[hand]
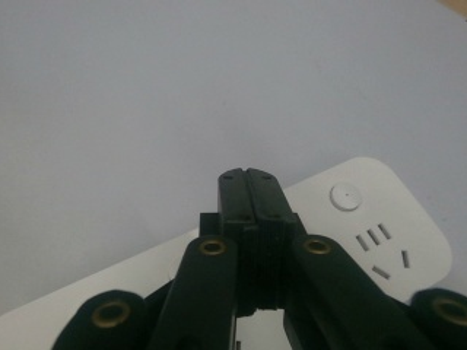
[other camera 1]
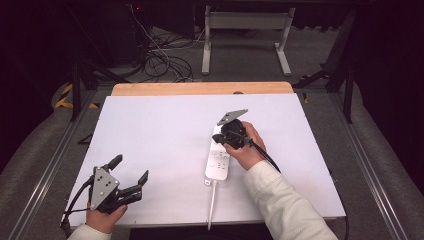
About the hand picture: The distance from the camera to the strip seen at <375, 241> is 14.0 cm.
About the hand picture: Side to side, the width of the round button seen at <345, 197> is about 1.4 cm.
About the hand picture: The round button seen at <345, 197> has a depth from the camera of 14.8 cm.
